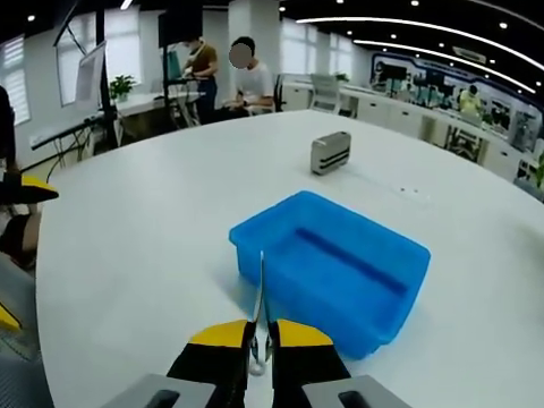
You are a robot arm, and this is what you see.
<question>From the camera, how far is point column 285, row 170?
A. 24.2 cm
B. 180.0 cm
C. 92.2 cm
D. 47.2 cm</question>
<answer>D</answer>
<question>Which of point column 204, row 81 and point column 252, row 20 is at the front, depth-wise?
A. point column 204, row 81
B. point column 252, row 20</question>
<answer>A</answer>
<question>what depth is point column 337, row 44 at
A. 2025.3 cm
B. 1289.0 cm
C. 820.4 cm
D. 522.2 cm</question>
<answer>D</answer>
